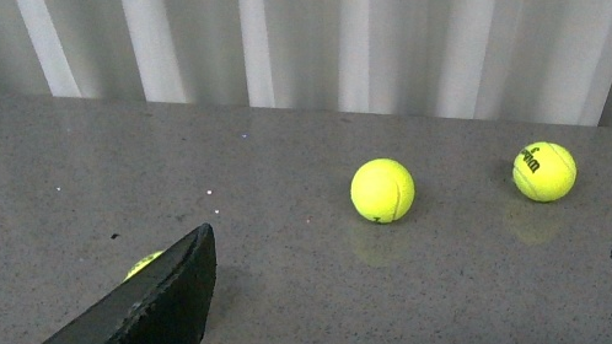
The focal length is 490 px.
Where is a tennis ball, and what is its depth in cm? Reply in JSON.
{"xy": [382, 184], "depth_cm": 49.7}
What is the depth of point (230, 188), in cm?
57.0
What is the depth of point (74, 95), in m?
0.745
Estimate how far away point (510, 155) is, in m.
0.663
